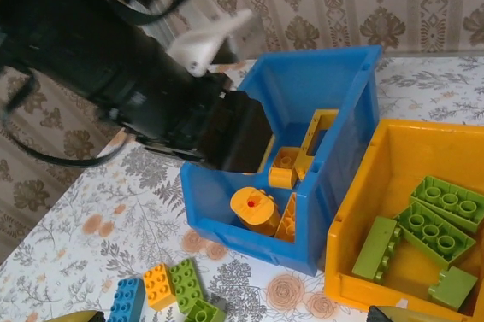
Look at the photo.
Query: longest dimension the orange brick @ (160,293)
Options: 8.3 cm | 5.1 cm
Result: 5.1 cm
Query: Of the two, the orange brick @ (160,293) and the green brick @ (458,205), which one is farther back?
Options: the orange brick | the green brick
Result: the orange brick
